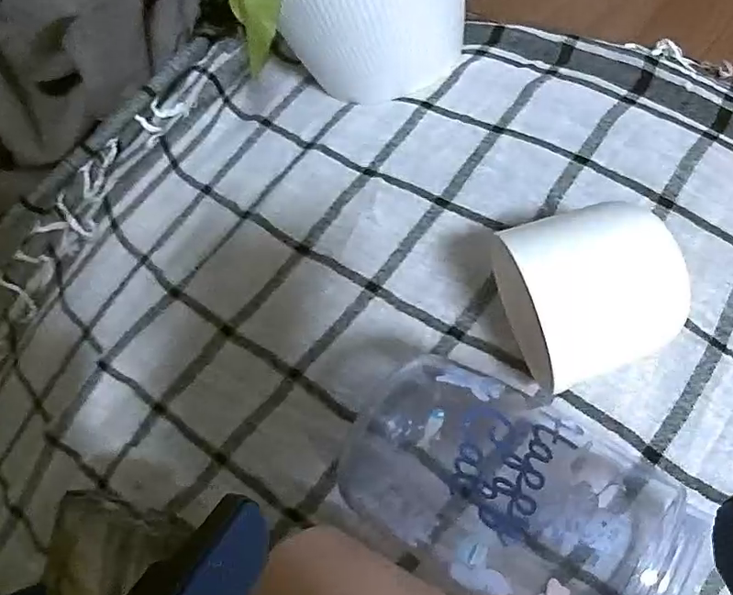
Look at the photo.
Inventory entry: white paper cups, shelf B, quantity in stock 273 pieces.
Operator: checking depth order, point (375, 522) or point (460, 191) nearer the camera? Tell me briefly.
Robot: Should be point (375, 522).
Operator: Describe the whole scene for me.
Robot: A white cloth with dark checked lines and a fringed edge covers a surface. A white cup and a clear container with blue lettering both lie on their sides on it, and a white ribbed pot with a green leaf stands at the back. Dark gripper parts show at the bottom and right edges, and grey fabric is bunched at the upper left.
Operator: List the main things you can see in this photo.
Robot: Checked cloth, white cup, clear plastic container, white ribbed pot, green leaf, gripper parts
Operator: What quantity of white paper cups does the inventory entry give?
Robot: 273 pieces
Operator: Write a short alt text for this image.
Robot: A tipped-over white cup and a clear container with blue writing lie on a black-and-white checked cloth near a white plant pot.
